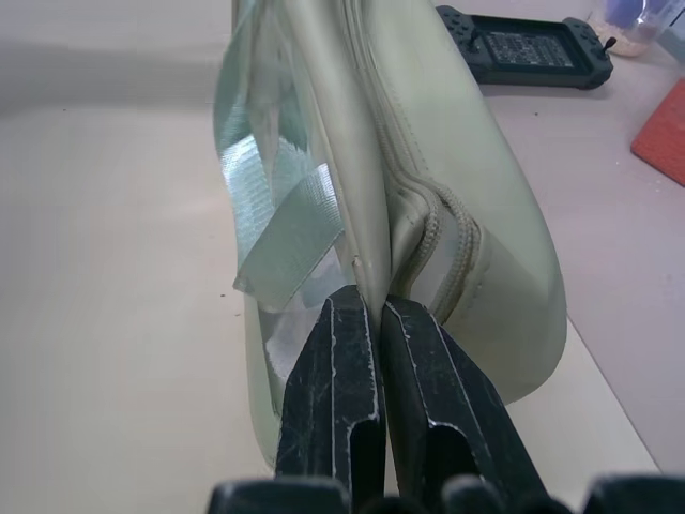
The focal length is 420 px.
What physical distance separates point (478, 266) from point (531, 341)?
0.028m

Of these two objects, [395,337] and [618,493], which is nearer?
[618,493]

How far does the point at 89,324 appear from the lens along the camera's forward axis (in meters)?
0.226

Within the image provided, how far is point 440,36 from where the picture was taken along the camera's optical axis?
14.5 centimetres

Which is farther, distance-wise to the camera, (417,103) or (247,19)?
(247,19)

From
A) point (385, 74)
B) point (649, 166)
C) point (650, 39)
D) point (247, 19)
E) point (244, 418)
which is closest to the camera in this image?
point (385, 74)

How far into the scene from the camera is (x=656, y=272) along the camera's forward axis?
336 millimetres

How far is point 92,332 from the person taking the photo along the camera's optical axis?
8.81 inches

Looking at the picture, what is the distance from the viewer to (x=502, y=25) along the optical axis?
453 mm

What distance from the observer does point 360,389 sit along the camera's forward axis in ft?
0.204

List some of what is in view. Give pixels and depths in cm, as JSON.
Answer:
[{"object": "zipper", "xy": [431, 229], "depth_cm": 9.3}]

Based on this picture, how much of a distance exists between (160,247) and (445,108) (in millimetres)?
197

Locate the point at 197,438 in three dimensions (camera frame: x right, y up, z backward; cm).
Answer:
(-6.9, -8.7, -20.6)

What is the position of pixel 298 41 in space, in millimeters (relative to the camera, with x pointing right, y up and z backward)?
(-11, 61, -118)

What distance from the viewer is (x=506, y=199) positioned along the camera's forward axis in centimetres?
11.0

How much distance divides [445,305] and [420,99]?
0.070 m

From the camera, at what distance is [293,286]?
126 mm
